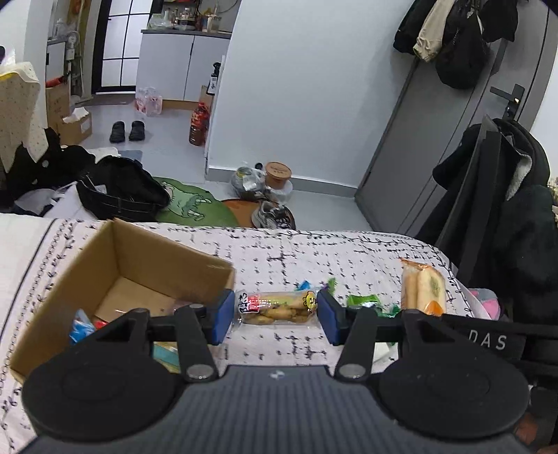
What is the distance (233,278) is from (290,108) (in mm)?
1163

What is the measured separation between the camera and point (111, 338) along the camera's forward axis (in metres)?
0.071

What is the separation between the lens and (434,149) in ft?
3.246

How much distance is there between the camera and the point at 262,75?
1.070 meters

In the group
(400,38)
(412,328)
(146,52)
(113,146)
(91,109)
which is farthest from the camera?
(91,109)

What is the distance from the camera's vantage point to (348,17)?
87.1cm

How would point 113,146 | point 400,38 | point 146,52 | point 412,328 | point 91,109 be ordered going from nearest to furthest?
point 412,328 < point 400,38 < point 113,146 < point 146,52 < point 91,109

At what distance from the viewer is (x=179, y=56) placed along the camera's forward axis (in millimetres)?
1757

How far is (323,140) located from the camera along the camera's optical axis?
1.339 meters

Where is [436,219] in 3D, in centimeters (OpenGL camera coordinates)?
(46.4, 3.9, -64.9)

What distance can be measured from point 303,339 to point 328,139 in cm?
123.7

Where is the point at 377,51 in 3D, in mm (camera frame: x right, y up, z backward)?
(510, 911, -998)

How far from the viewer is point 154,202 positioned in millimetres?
967

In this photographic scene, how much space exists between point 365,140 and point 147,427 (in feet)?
5.035

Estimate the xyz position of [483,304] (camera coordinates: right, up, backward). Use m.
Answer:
(0.399, -0.137, -0.369)

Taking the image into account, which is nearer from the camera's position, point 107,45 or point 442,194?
point 442,194

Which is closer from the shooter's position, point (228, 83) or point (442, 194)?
point (442, 194)

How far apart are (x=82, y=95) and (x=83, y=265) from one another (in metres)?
3.035

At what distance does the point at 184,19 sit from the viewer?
62.69 inches

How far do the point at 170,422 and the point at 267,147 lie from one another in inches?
54.61

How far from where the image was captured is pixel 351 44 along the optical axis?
0.972 meters

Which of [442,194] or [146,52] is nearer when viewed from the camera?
[442,194]

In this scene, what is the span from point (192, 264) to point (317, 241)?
243 millimetres
